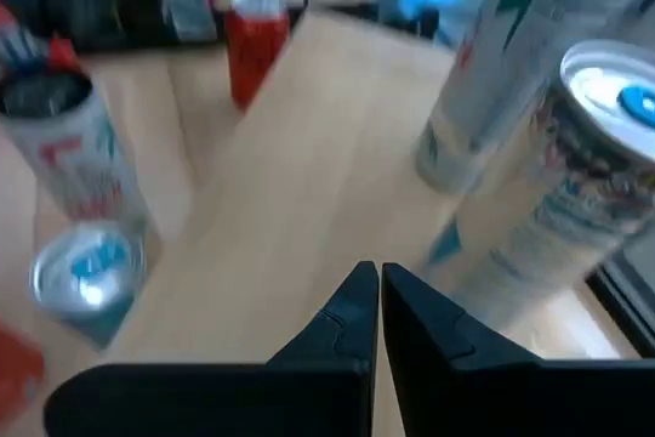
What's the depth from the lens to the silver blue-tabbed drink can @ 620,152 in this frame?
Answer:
9.9 centimeters
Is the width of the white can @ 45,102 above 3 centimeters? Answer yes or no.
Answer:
yes
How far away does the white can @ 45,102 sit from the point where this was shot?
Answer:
22.9 centimeters
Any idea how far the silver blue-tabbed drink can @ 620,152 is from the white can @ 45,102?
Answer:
28.3 centimeters
